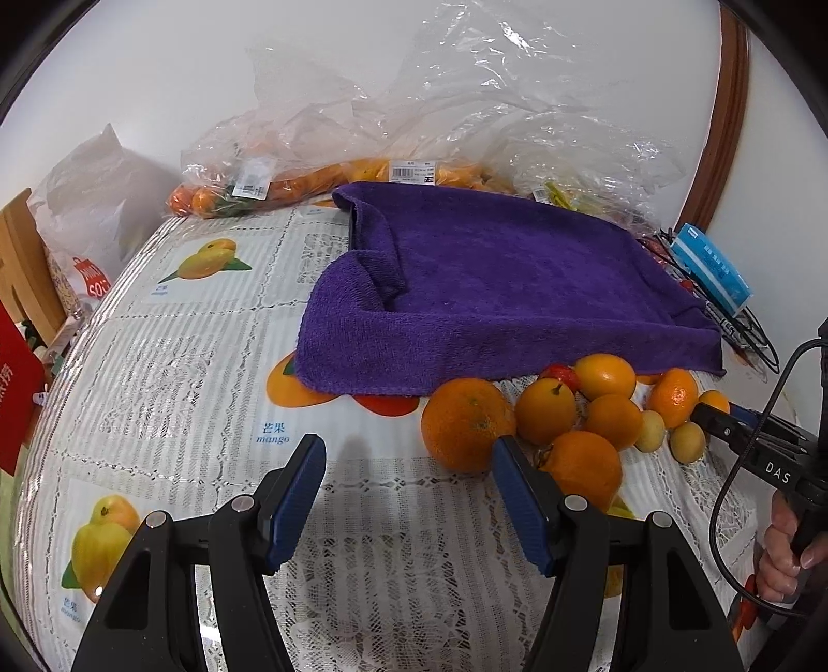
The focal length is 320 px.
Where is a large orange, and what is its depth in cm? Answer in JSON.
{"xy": [467, 414], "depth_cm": 12.5}
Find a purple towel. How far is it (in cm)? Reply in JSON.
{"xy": [453, 283], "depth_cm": 22.9}
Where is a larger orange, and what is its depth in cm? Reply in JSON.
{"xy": [602, 374], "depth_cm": 16.1}
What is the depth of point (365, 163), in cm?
32.9
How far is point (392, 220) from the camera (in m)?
0.277
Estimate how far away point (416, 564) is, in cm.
11.0
